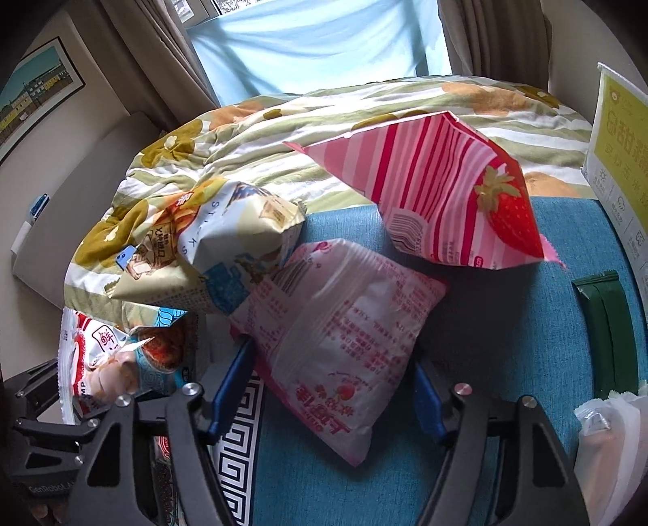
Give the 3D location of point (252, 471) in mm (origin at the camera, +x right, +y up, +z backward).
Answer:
(-42, -111, -105)

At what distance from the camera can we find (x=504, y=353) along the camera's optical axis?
10.1cm

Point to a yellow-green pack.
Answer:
(620, 162)

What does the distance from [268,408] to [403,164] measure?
140mm

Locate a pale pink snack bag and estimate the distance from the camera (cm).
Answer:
[344,324], 9.1 cm

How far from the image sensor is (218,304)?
4.56 inches

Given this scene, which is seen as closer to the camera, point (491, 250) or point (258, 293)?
point (491, 250)

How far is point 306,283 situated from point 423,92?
2.608 ft

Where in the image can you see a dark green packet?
(608, 324)

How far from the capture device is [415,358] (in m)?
0.09

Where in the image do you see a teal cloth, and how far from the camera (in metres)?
[506, 336], 0.104 metres

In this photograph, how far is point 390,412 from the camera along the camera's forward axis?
0.11 metres

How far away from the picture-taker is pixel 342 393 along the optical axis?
88 mm

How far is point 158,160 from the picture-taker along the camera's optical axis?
2.435 feet

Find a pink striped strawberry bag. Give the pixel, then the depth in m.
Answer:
(446,194), 0.080 m

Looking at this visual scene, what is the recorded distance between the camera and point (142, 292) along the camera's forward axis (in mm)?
108

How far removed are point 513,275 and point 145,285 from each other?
0.21 meters

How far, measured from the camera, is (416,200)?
9.1cm

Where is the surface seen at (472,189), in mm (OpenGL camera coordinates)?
(49, 29, -69)

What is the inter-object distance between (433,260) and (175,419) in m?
0.12

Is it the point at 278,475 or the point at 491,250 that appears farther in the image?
the point at 278,475

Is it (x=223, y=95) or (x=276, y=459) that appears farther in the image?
(x=223, y=95)
